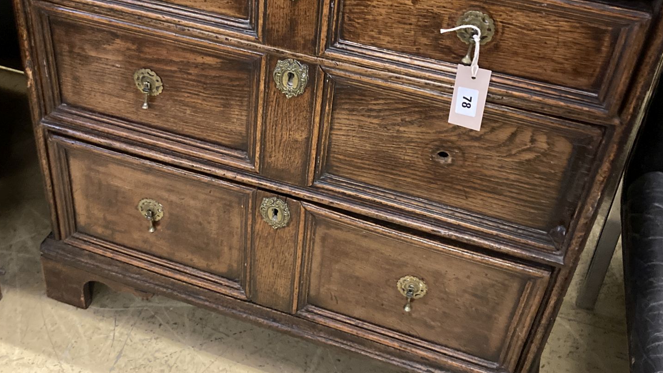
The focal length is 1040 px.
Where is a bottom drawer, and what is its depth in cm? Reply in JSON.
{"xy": [317, 263], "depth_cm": 143.7}
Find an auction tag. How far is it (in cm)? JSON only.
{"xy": [469, 97], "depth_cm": 119.7}
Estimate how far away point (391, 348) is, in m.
1.460
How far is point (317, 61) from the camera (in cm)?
124.7
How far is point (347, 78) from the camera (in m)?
1.254
